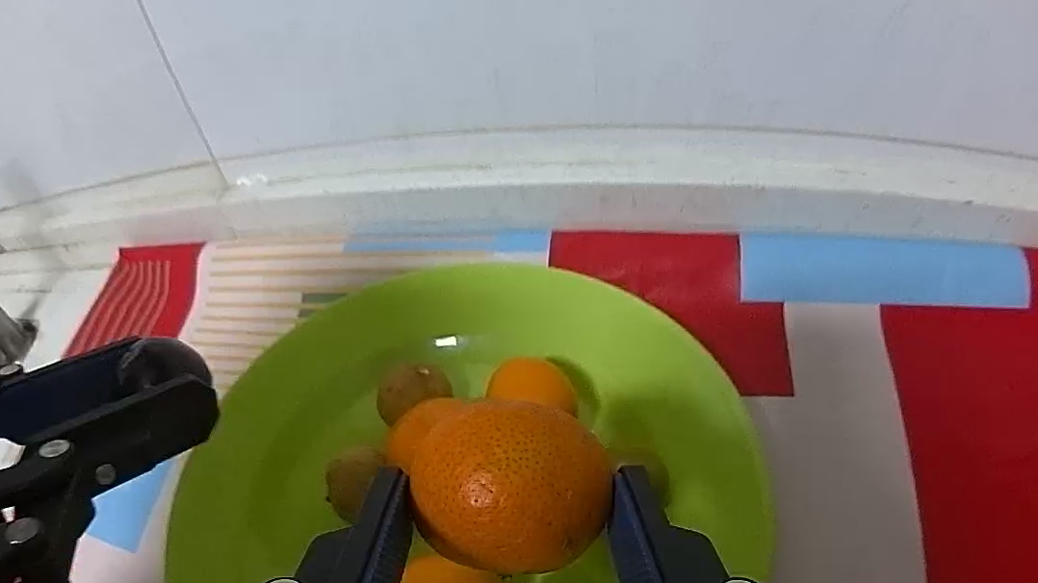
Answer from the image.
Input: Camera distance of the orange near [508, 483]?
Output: 0.102 m
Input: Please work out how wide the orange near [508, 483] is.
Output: 0.038 m
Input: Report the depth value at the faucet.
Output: 0.325 m
